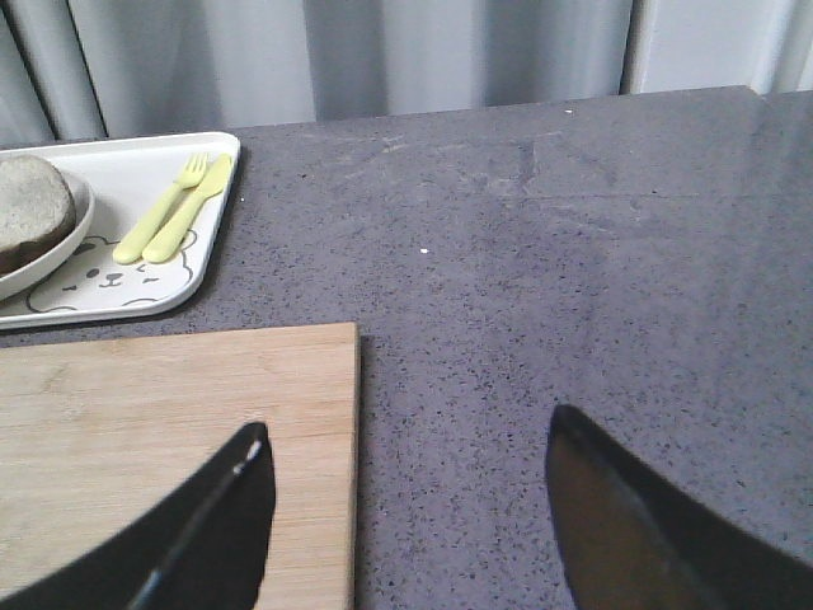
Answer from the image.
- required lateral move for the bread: Left.
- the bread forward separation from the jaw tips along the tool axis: 34.2 centimetres.
